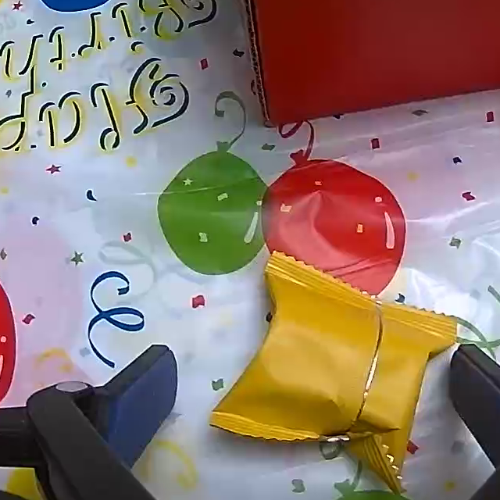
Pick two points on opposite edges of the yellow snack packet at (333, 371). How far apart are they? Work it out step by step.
Physical span ≈ 4.3 cm
Edges: (261, 345), (417, 402)
Apparent span = √((417 − 261)² + (402 − 345)²) = 166 px
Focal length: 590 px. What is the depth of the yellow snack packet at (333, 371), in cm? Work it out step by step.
Distance = focal length × physical span ÷ apparent span = 590 × 4.3 ÷ 166 = 15.3 cm
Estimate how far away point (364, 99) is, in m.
0.18
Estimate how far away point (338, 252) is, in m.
0.17
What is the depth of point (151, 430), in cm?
12.5
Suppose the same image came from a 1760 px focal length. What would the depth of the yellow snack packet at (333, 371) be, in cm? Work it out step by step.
Distance = focal length × physical span ÷ apparent span = 1760 × 4.3 ÷ 166 = 45.6 cm
